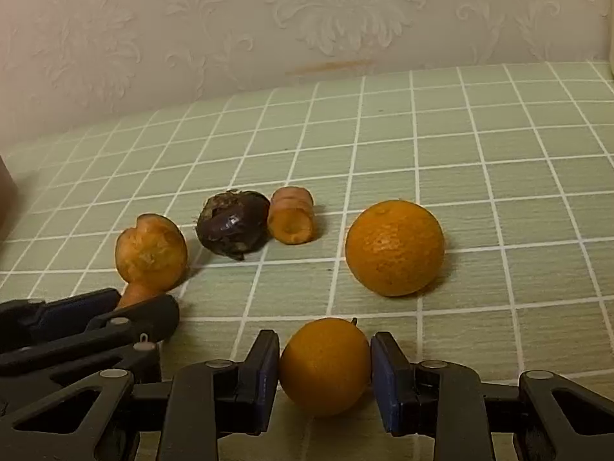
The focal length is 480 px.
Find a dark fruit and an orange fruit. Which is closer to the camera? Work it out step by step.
Dark fruit: at (234, 220), depth ~ 22.9 cm
Orange fruit: at (395, 243), depth ~ 18.0 cm
Depths: 18.0 < 22.9
Closer to the camera: orange fruit
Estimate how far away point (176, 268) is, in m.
0.221
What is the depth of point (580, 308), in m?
0.170
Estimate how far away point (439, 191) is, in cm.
24.6
